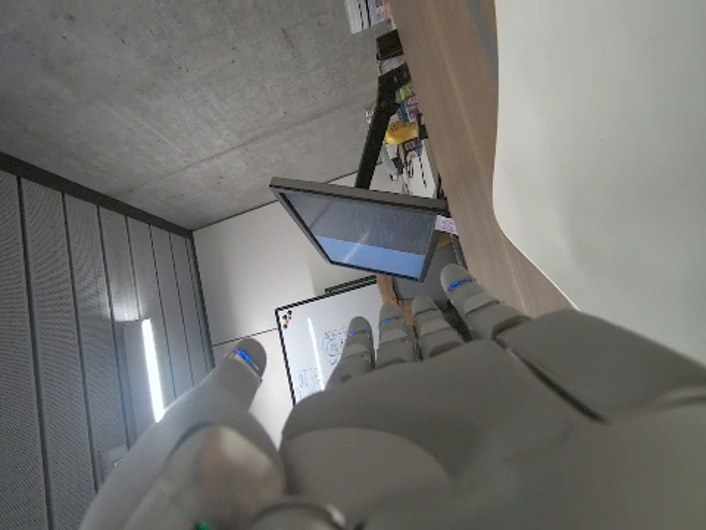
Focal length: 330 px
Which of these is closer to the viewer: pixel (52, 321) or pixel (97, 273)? Pixel (52, 321)
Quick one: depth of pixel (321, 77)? Around 1.53 m
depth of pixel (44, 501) Around 1.08 m
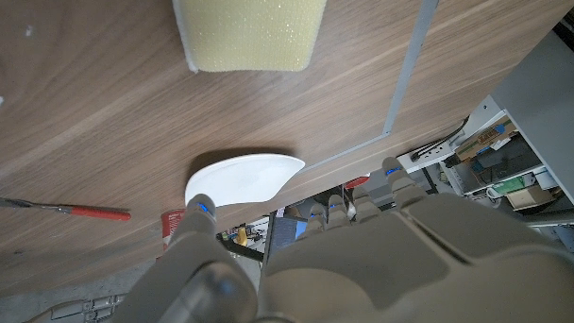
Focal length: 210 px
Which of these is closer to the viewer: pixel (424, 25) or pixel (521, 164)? Pixel (424, 25)
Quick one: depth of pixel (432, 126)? Around 0.51 m
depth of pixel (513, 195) Around 1.46 m
